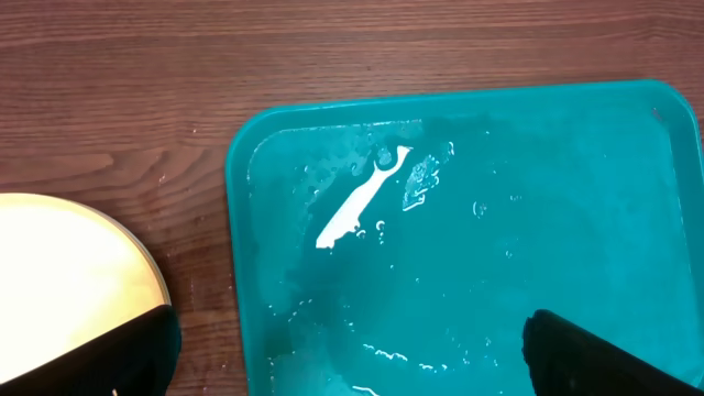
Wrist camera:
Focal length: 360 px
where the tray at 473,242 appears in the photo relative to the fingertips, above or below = Above
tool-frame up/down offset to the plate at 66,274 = 8.5 centimeters down
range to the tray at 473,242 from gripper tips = 22.6 centimeters
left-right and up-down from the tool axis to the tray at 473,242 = 10.0 centimeters right, 9.1 centimeters down
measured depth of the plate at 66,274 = 24.9 centimeters
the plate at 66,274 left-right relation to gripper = Left
